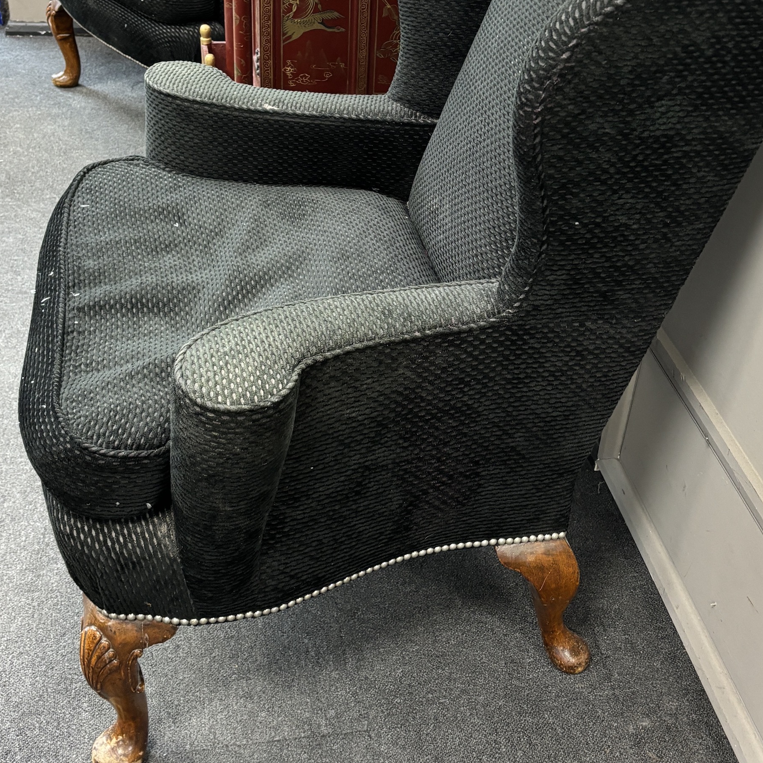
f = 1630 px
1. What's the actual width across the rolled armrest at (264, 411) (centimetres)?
13 cm
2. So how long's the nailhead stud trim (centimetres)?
51 cm
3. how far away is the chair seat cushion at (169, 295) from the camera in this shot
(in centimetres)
192 cm
